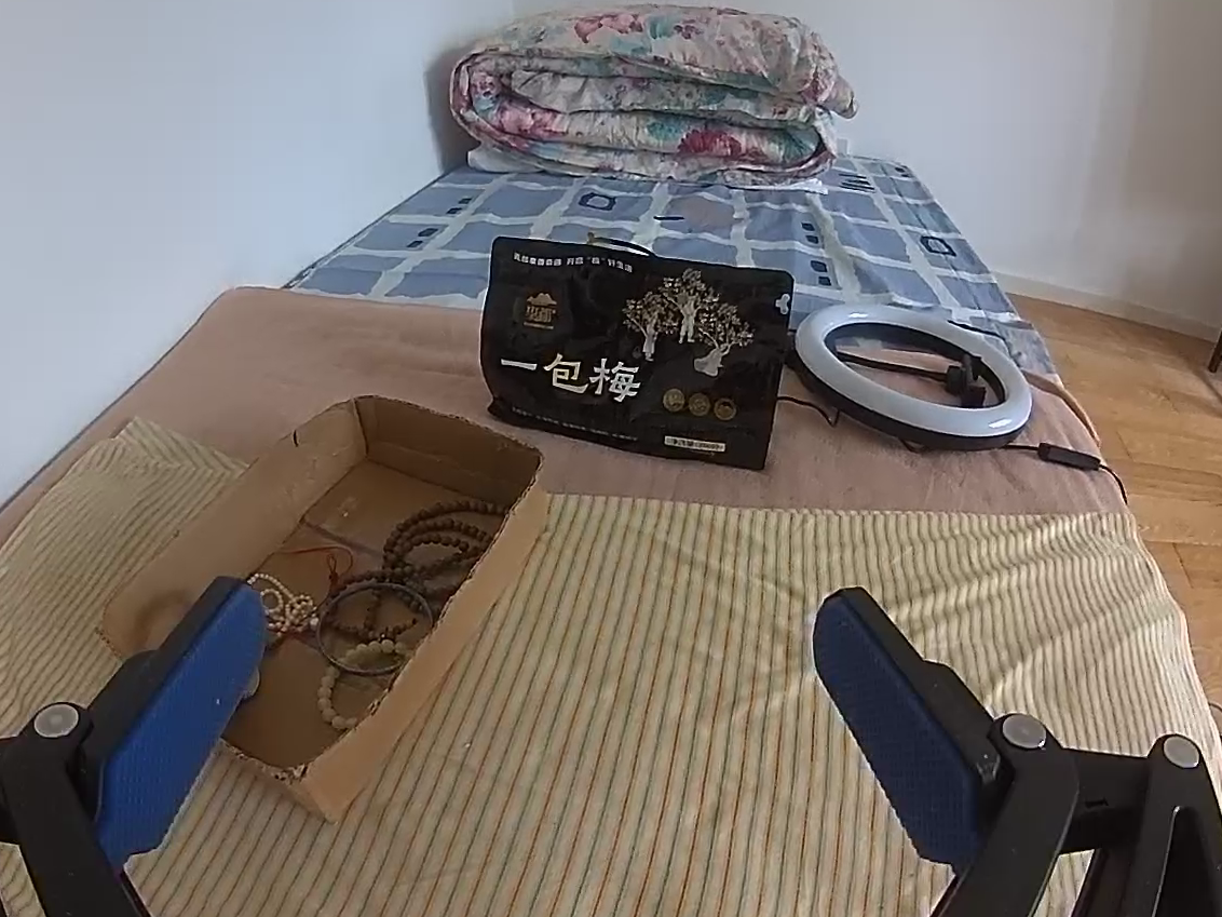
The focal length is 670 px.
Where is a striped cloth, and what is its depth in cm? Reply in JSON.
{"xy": [633, 826], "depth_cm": 27.0}
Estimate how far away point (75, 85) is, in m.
0.474
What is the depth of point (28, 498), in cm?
46.3
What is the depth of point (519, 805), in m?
0.283
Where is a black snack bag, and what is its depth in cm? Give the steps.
Location: (602, 344)
Edges: (482, 328), (779, 371)
Size in pixels = √((779 - 482)² + (371 - 328)²) = 300 px
Actual size ≈ 23.1 cm
Depth = focal length · actual size / size in pixels = 670 · 23.1 / 300 = 51.6 cm
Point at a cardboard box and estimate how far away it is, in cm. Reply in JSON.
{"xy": [363, 466], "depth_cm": 49.7}
